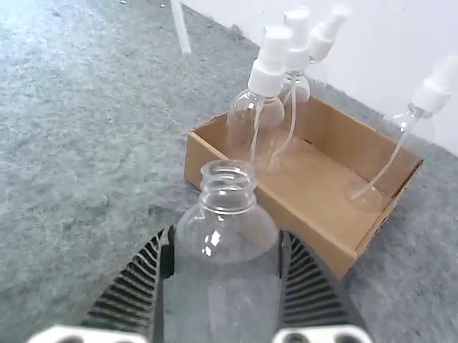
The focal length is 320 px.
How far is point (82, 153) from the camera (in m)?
0.295
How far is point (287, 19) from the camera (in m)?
0.231
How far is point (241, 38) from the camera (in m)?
0.548
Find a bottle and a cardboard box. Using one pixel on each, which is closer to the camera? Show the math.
Bottle: pixel (226, 282), depth ≈ 12.0 cm
Cardboard box: pixel (304, 198), depth ≈ 30.8 cm
Compare the depths: 12.0 < 30.8
Answer: bottle
